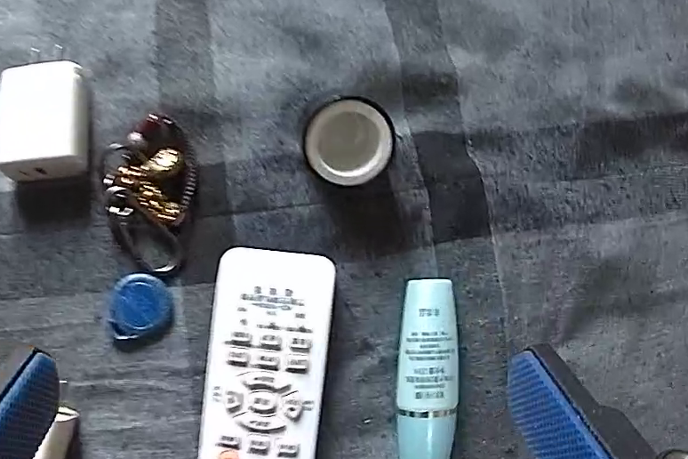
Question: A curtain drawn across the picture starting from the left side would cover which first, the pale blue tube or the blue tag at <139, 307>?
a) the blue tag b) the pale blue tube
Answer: a

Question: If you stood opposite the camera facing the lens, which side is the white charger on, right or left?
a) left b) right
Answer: b

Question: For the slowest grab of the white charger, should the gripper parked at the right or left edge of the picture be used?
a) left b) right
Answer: b

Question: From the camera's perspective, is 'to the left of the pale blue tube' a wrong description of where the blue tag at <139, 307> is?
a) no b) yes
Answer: a

